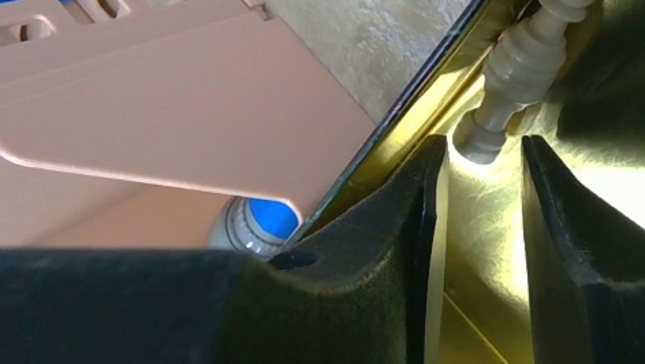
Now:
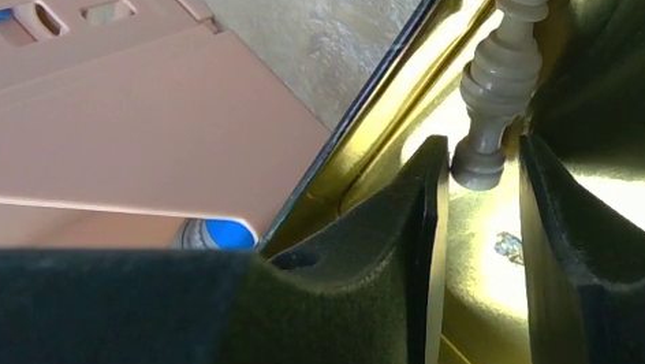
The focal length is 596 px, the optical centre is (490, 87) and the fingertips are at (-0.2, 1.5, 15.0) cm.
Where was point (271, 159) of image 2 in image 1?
[316, 144]
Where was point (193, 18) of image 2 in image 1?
[245, 4]
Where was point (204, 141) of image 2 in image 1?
[253, 123]
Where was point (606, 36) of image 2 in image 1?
out of view
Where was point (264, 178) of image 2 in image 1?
[309, 163]
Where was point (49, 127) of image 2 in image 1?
[110, 103]
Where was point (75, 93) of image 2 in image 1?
[134, 72]
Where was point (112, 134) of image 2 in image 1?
[167, 113]
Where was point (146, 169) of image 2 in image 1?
[199, 147]
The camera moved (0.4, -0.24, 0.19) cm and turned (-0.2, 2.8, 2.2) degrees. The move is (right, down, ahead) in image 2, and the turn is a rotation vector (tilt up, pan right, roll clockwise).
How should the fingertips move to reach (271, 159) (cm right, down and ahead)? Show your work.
Same point in image 1: (316, 144)
Lens distortion: small, but the shift is too small to rely on once the turn is undone
Depth by eye ≈ 17.2 cm
Right of the camera = (x − centre x) × depth ÷ focal length = (271 − 490) × 17.2 ÷ 596 = -6.3 cm
Down from the camera = (y − centre y) × depth ÷ focal length = (159 − 87) × 17.2 ÷ 596 = 2.1 cm
Offset = (right, down, depth) − fingertips = (-6.3, 2.1, 17.2) − (-0.2, 1.5, 15.0) = (-6.1, 0.6, 2.2) cm
Between the fingers? no
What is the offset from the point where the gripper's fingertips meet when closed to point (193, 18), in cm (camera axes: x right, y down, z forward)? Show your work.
Same point in image 1: (245, 4)
Lens distortion: small, but the shift is too small to rely on once the turn is undone
Depth by eye ≈ 19.1 cm
Right of the camera = (x − centre x) × depth ÷ focal length = (193 − 490) × 19.1 ÷ 596 = -9.5 cm
Down from the camera = (y − centre y) × depth ÷ focal length = (18 − 87) × 19.1 ÷ 596 = -2.2 cm
Offset = (right, down, depth) − fingertips = (-9.5, -2.2, 19.1) − (-0.2, 1.5, 15.0) = (-9.3, -3.7, 4.1) cm
Between the fingers? no
